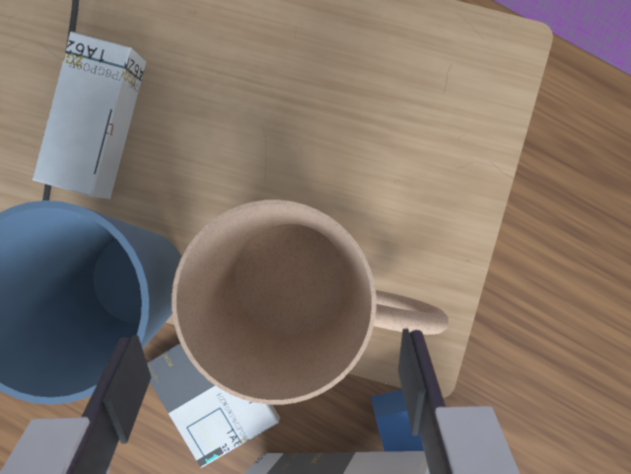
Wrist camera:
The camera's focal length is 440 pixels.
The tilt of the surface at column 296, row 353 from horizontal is 84°.
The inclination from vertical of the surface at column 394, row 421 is 90°.
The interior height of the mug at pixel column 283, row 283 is 3.3 in.
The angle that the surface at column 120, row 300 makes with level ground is 0°.
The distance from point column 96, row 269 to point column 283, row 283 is 4.6 in.
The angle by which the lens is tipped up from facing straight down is 2°.
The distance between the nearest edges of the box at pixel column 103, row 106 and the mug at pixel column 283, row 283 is 3.4 in.
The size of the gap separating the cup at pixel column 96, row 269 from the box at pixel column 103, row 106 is 0.7 in.
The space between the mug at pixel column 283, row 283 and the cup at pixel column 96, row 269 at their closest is 0.4 in.
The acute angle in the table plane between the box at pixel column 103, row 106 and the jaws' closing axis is 73°.
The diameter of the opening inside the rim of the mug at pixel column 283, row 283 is 3.2 in.
